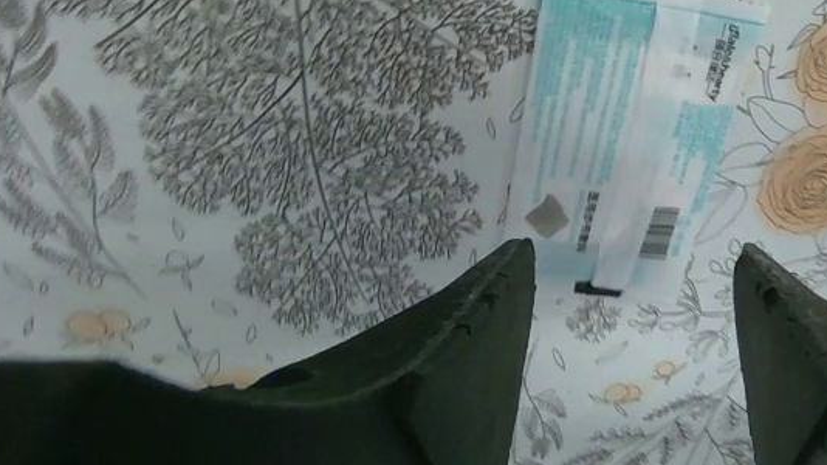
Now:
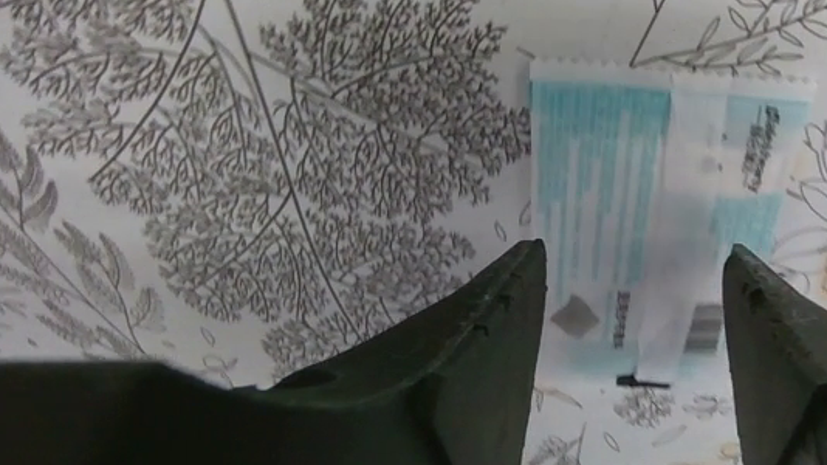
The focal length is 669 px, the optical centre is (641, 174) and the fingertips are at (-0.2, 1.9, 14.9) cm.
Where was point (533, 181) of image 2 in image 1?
[531, 77]
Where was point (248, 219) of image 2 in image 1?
[252, 100]
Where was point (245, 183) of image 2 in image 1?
[258, 62]
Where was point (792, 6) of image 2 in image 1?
out of view
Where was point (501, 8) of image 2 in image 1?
out of view
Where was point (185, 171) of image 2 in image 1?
[199, 44]
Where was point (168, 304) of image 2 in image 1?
[143, 190]
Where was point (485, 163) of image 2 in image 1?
[489, 59]
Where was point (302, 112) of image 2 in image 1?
out of view
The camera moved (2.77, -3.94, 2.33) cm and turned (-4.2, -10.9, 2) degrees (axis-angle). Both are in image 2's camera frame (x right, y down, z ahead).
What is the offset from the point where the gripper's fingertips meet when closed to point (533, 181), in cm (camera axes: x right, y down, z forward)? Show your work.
In image 1: (531, 77)
Lens distortion: small
Corrected for the turn = (531, 77) rotated by (4.2, 10.9, -2) degrees = (655, 30)
Shift in y = 30 - 181 = -151 px
Pixels from centre = 30 - 174 = -144 px
Depth = (focal length * move down - pixels from centre * move ahead) / shift = (669 * (-3.94) - (-144) * 2.33) / (-151) = (-2635.86 - (-335.52)) / (-151) = -2300.34 / (-151) = 15.2 cm
Right of the camera = (x - centre x) * depth / focal length = (533 - 641) * 15.2 / 669 = -2.5 cm
Down from the camera = (y - centre y) * depth / focal length = (181 - 174) * 15.2 / 669 = 0.2 cm
From the fingertips = (right, down, depth) - fingertips = (-2.5, 0.2, 15.2) - (-0.2, 1.9, 14.9) = (-2.3, -1.7, 0.3) cm
Is that point where the fingertips would close? maybe
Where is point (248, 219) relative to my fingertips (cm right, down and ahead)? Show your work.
In image 1: (252, 100)
Lens distortion: small
Corrected for the turn = (252, 100) rotated by (4.2, 10.9, -2) degrees = (401, 69)
Shift in x = 401 - 248 = 153 px
Pixels from centre = 401 - 641 = -240 px
Depth = (focal length * move right - pixels from centre * move ahead) / shift = (669 * 2.77 - (-240) * 2.33) / 153 = (1853.13 - (-559.2)) / 153 = 2412.33 / 153 = 15.8 cm
Right of the camera = (x - centre x) * depth / focal length = (248 - 641) * 15.8 / 669 = -9.3 cm
Down from the camera = (y - centre y) * depth / focal length = (219 - 174) * 15.8 / 669 = 1.1 cm
From the fingertips = (right, down, depth) - fingertips = (-9.3, 1.1, 15.8) - (-0.2, 1.9, 14.9) = (-9.1, -0.8, 0.9) cm
Is that point where the fingertips would close? no
